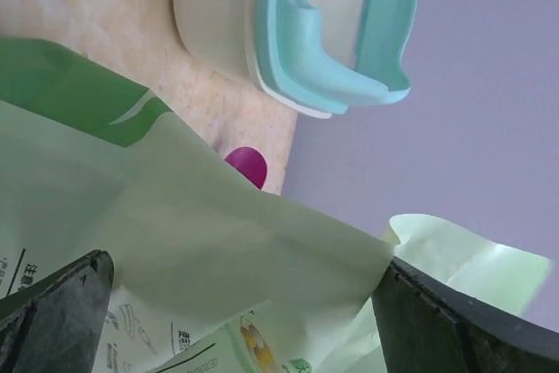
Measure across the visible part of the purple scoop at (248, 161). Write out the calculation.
Actual span: about 5.1 cm
Edge pixels: (234, 150), (266, 176)
Apparent span = sqrt((266 - 234)^2 + (176 - 150)^2) = 41 px
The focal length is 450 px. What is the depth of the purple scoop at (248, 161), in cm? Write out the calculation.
Depth = focal length * actual span / apparent span = 450 * 5.1 / 41 = 56.0 cm
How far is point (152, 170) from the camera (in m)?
0.15
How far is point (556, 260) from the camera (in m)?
0.81
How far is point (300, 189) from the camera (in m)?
0.96
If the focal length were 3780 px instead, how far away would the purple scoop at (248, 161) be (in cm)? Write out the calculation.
Depth = focal length * actual span / apparent span = 3780 * 5.1 / 41 = 470.2 cm
